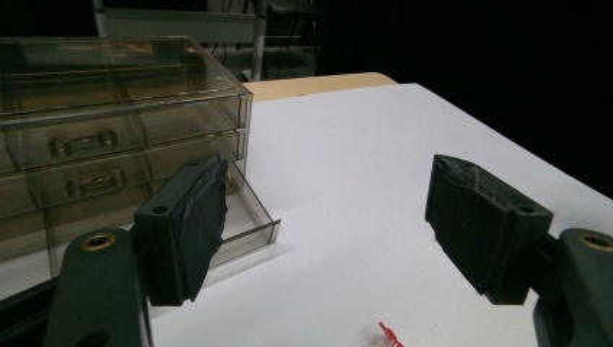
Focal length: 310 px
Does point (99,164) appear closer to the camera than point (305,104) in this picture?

Yes.

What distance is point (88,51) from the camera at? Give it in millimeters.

About 272 mm.

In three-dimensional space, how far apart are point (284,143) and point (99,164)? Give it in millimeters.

The distance is about 206 mm.

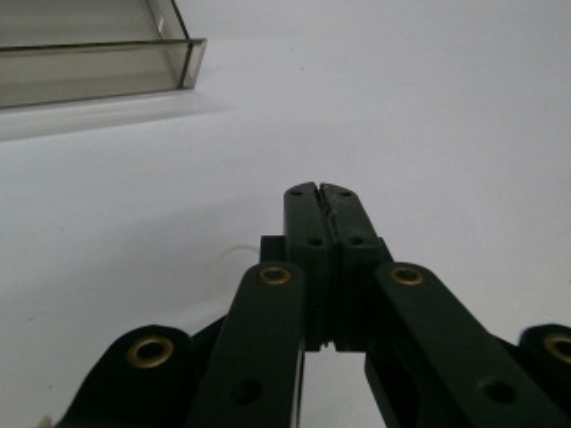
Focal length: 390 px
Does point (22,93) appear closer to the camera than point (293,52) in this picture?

Yes.

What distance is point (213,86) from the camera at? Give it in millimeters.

About 180 mm.

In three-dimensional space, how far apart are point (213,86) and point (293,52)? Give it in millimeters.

The distance is about 54 mm.

